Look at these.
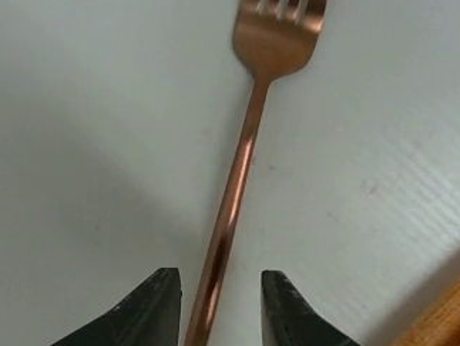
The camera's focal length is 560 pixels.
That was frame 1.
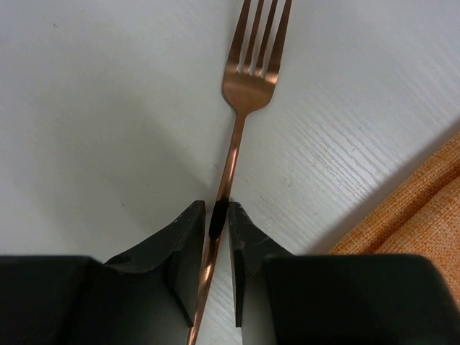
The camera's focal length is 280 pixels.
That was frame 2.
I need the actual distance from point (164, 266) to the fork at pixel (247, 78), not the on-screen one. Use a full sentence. The fork at pixel (247, 78) lies at a distance from point (164, 266) of about 4.1 inches.
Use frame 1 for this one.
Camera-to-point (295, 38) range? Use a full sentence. The distance between the lens and point (295, 38) is 6.9 inches.
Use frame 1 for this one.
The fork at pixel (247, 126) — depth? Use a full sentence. From the lens, the fork at pixel (247, 126) is about 6.9 inches away.
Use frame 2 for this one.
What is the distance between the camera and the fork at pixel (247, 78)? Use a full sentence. Seen from the camera, the fork at pixel (247, 78) lies at a depth of 5.5 inches.
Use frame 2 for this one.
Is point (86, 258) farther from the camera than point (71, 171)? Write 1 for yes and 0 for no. 0
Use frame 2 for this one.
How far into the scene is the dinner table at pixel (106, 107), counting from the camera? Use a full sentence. Relative to the camera, the dinner table at pixel (106, 107) sits at a depth of 5.7 inches.
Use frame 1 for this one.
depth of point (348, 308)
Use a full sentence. Point (348, 308) sits 6.9 inches from the camera.
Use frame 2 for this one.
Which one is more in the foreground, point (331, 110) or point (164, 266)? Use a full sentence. Of point (331, 110) and point (164, 266), nearest the camera position is point (164, 266).
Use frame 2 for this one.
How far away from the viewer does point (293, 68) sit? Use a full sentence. From the lens, point (293, 68) is about 5.5 inches away.
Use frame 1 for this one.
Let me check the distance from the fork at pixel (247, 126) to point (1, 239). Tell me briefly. Straight-line distance, the fork at pixel (247, 126) to point (1, 239): 3.5 inches.
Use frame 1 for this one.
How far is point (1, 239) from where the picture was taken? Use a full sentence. The picture puts point (1, 239) at a depth of 7.2 inches.
